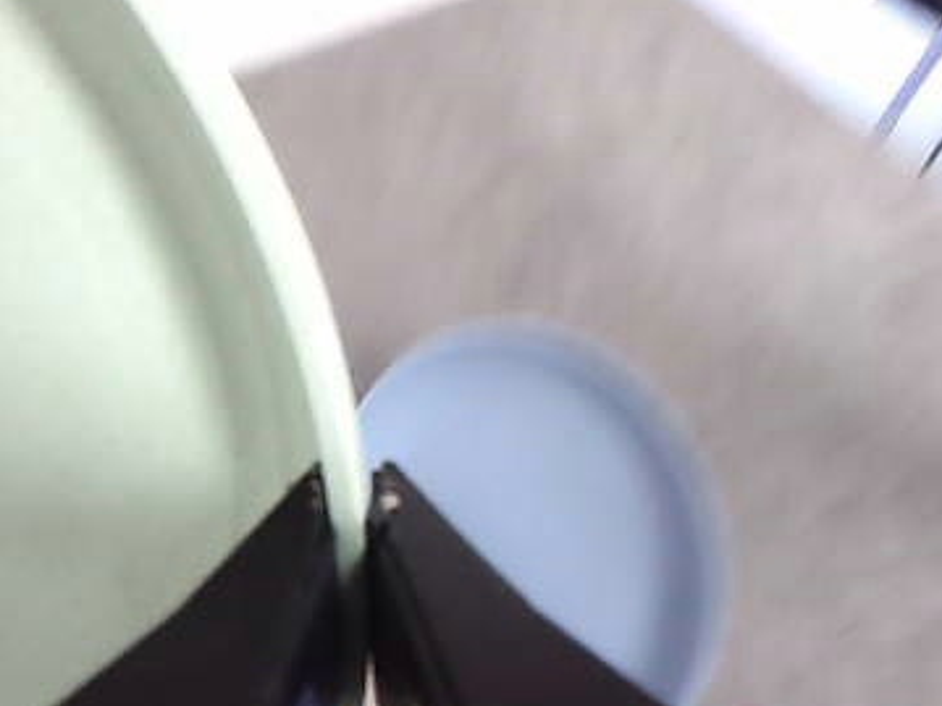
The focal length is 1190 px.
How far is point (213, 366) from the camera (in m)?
0.153
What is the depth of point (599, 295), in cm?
80.8
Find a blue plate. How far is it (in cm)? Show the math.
Position in the image: (510, 418)
Edge pixels: (420, 345), (724, 615)
Size in pixels = sqrt((724 - 420)^2 + (615 - 345)^2) = 407 px
Real size: about 17.9 cm
Depth = focal length * real size / size in pixels = 1190 * 17.9 / 407 = 52.3 cm
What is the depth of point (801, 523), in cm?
71.4
